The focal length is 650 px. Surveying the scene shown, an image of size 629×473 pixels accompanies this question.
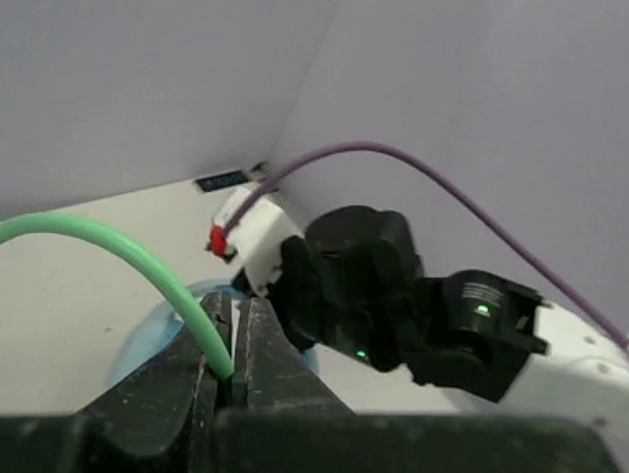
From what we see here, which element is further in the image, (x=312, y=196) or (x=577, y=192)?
(x=312, y=196)

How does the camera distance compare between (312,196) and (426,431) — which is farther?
(312,196)

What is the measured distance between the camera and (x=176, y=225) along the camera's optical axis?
3.244ft

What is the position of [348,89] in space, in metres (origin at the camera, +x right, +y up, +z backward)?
(0.053, 0.235, -1.040)

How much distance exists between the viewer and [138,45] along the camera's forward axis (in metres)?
0.810

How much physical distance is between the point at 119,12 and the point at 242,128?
1.176 feet

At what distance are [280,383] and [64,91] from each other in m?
0.785

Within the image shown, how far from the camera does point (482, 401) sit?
978mm

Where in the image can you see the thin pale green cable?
(91, 230)

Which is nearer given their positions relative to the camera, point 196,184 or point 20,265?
point 20,265

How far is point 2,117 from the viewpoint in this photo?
748mm

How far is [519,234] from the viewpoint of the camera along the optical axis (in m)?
0.902

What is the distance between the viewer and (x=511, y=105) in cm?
86.6

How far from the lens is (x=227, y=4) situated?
33.88 inches

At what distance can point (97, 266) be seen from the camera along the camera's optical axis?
0.873m

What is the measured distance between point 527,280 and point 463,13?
370 mm

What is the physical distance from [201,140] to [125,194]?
149 mm

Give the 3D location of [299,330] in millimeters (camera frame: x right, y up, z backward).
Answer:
(-13, -76, -523)
